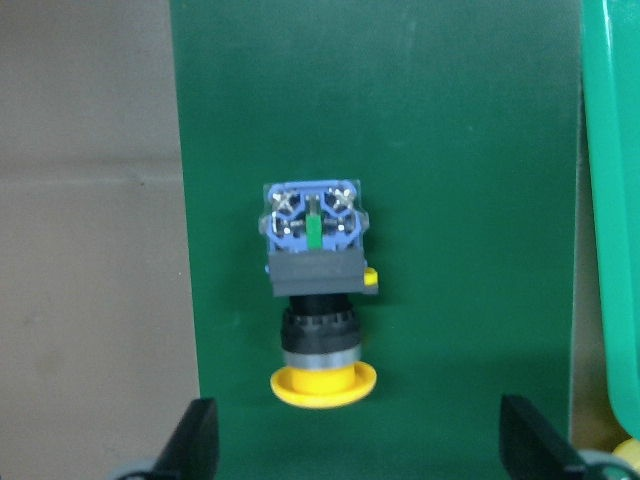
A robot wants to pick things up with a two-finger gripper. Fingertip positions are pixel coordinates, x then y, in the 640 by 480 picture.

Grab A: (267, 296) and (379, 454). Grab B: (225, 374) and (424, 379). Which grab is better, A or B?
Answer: B

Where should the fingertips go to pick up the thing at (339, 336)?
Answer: [[227, 235], [409, 361]]

